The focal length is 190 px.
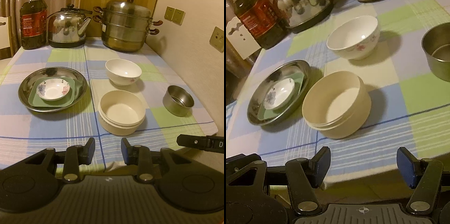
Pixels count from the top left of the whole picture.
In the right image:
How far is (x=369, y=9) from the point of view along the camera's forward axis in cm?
55.9

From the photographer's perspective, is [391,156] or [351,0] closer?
[391,156]

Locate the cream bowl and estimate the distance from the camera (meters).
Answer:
(337, 105), 0.367 meters

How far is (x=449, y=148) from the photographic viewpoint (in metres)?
0.216

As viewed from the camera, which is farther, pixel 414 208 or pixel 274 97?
pixel 274 97

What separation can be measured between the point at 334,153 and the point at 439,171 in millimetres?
242

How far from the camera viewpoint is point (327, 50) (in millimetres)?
522

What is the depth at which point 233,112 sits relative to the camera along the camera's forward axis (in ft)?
2.037

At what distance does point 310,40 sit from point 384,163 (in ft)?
1.678

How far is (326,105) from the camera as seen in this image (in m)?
0.372

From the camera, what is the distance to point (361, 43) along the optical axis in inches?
13.76

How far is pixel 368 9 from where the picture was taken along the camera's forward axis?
56.2cm

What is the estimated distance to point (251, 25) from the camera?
0.700 m

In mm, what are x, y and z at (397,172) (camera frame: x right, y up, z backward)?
(81, -84, -246)

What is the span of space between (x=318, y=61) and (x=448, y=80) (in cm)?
35.2

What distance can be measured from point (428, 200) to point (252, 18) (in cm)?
84.3

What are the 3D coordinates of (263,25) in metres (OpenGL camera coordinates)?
(-0.328, 0.357, -0.713)

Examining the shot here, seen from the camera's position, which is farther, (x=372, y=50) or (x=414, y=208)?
(x=372, y=50)
